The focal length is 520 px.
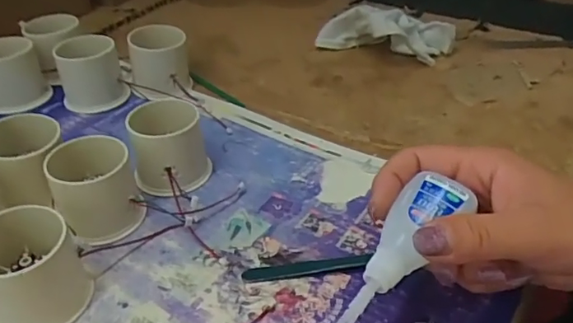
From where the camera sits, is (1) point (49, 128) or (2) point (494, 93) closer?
(1) point (49, 128)

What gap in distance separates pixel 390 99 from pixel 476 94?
8.2 centimetres

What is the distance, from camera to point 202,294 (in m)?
0.298

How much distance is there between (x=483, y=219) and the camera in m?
0.230

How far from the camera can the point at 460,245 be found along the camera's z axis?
0.221 m

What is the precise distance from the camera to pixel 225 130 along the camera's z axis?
1.415ft

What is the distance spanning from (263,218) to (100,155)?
11.7 centimetres

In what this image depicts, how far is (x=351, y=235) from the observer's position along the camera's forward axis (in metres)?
0.334

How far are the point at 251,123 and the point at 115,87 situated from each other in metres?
0.130

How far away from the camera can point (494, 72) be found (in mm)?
506

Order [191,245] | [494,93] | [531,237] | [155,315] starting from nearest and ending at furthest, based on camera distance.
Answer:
[531,237] < [155,315] < [191,245] < [494,93]

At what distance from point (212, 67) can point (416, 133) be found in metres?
0.216

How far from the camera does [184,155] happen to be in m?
0.361

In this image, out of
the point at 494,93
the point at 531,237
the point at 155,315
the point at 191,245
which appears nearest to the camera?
the point at 531,237

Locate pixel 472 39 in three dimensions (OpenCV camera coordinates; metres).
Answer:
(0.204, -0.134, 0.569)

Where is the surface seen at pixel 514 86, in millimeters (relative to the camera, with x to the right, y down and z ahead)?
(213, -70, 484)

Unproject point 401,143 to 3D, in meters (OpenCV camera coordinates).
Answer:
(0.092, -0.014, 0.415)

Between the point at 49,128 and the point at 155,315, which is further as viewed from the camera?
the point at 49,128

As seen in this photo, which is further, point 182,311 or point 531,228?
point 182,311

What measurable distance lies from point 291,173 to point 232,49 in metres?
0.225

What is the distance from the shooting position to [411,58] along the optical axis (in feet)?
1.766

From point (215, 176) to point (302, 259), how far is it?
0.103 meters

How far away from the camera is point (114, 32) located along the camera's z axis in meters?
0.590
